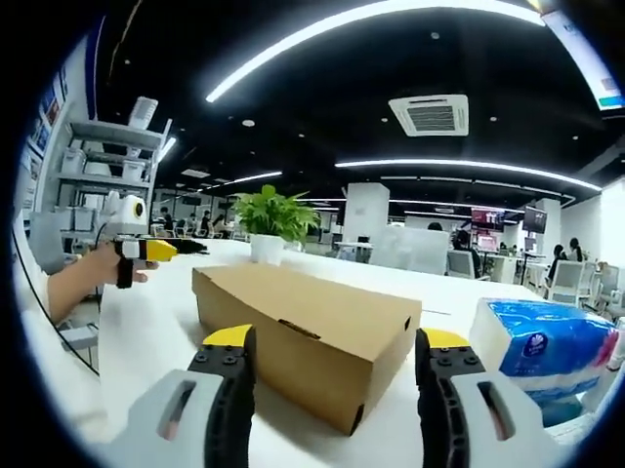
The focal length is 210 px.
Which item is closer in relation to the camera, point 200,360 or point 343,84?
point 200,360

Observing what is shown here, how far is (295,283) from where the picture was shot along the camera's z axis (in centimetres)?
27.3

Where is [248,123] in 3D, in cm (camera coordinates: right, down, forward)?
(-138.9, -196.6, 294.3)

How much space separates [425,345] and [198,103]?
361.3cm

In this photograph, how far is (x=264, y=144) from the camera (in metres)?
3.787

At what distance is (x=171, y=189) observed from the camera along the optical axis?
15.483 feet

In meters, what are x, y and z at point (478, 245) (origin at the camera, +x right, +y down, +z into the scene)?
(2.461, 0.127, 2.768)

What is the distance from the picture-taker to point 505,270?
12.568 feet

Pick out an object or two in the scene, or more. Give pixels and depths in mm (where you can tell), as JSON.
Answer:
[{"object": "blue tissue pack", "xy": [543, 348]}, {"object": "potted plant", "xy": [272, 223], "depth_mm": 781}, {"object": "white table", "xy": [157, 318]}]

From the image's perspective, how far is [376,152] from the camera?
3715 mm

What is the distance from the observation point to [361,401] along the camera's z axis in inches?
4.31

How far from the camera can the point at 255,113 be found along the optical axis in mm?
2663

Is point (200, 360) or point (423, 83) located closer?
point (200, 360)

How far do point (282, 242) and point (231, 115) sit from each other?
3.050 meters

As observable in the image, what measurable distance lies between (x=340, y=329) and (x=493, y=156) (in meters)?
4.164

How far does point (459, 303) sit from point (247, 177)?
5.974 m

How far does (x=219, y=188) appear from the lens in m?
5.150

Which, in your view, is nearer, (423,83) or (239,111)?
(423,83)
